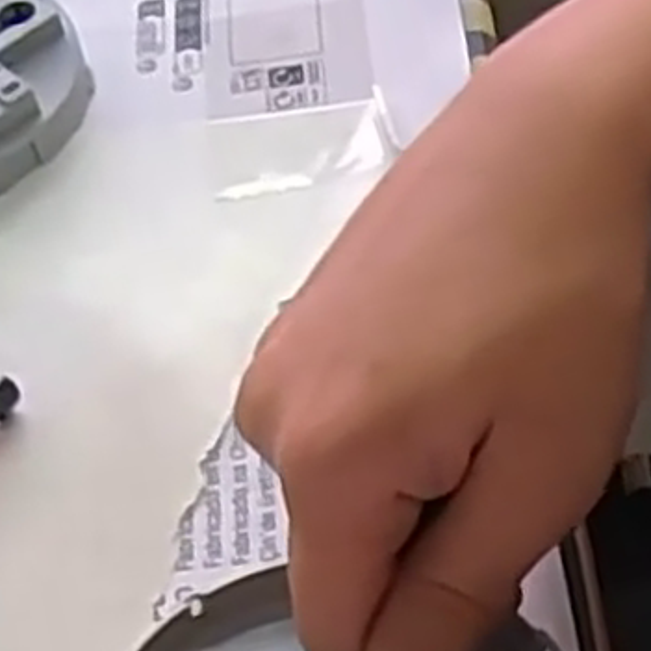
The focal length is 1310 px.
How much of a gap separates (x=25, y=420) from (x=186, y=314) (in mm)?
54

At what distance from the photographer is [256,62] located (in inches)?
17.51

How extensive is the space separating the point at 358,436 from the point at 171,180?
19.4cm

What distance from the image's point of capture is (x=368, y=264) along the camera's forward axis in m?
0.264

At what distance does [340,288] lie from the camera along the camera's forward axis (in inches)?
10.43

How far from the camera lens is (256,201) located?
408 millimetres

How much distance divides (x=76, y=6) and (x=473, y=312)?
268 mm

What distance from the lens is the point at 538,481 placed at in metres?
0.252

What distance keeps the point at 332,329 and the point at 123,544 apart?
11.4 cm

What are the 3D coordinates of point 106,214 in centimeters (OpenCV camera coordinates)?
(-6.7, -3.4, 41.1)

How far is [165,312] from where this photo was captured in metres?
0.385

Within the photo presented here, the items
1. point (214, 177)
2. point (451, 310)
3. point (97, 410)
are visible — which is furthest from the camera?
point (214, 177)

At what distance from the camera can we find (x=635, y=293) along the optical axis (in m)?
0.253

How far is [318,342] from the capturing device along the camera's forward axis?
26.0cm

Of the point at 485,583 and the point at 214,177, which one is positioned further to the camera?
the point at 214,177

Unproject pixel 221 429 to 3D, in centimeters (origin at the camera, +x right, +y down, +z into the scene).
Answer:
(-2.8, 2.8, 35.5)

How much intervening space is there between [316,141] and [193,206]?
0.141ft

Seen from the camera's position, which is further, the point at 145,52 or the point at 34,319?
the point at 145,52

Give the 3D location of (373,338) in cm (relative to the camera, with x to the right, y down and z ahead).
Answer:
(0.9, 0.3, 25.2)

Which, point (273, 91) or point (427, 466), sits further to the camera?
point (273, 91)

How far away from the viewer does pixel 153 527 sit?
1.131 feet

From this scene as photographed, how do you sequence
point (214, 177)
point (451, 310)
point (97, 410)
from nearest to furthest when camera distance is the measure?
point (451, 310), point (97, 410), point (214, 177)

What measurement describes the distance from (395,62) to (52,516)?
188 millimetres
